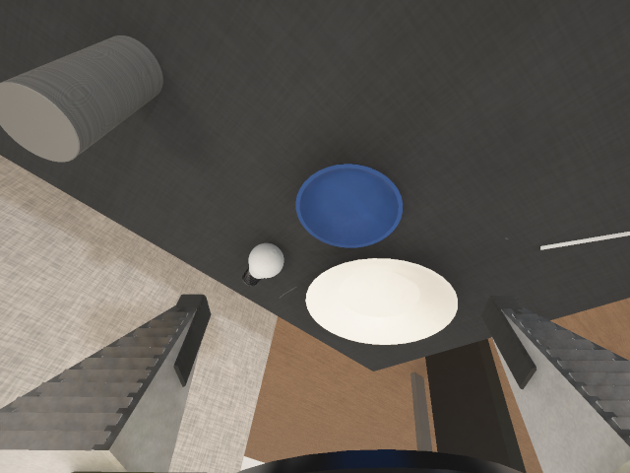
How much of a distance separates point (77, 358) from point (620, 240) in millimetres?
681

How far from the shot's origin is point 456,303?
0.959ft

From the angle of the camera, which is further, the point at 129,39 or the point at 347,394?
the point at 347,394

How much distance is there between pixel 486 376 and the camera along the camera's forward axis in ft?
4.333

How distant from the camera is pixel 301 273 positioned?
323 mm

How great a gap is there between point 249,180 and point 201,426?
0.517 m

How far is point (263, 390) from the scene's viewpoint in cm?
253.7

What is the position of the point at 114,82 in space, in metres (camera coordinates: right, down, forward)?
(-0.104, -0.080, 0.163)

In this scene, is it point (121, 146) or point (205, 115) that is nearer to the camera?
point (205, 115)

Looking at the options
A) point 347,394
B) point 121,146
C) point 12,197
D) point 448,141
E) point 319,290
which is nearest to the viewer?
point 448,141

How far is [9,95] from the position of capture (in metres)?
0.133

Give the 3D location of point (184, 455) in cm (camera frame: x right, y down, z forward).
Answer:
(-21.7, 36.5, 52.5)

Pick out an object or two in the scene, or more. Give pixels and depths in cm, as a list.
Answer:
- plate [381,302]: 33.2 cm
- bowl [348,205]: 25.0 cm
- bulb [263,263]: 27.4 cm
- cylinder [79,97]: 14.4 cm

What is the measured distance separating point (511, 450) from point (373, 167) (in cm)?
142.0

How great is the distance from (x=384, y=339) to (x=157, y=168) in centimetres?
28.7

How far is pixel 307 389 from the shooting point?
2.402m

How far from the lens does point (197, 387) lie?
1.934ft

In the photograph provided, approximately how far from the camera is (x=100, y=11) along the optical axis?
0.593ft
